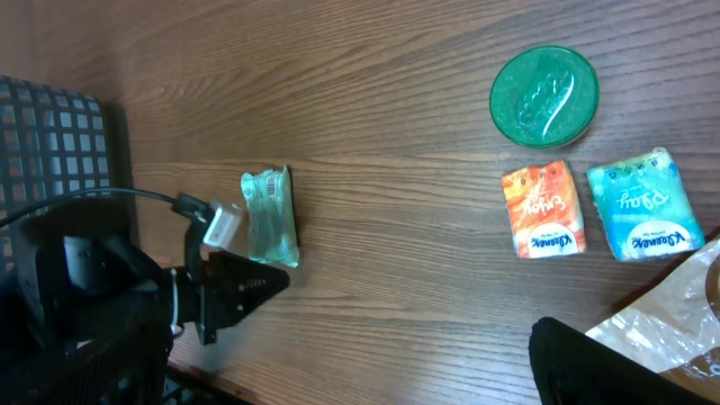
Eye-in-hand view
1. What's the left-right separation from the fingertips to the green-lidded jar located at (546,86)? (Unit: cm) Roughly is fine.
12 cm to the right
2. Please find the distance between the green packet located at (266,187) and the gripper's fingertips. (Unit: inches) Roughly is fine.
16 in
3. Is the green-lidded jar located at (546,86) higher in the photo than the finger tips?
yes
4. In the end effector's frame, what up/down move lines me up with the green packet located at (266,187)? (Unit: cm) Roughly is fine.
11 cm down
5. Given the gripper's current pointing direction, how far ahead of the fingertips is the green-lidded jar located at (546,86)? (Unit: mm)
174 mm
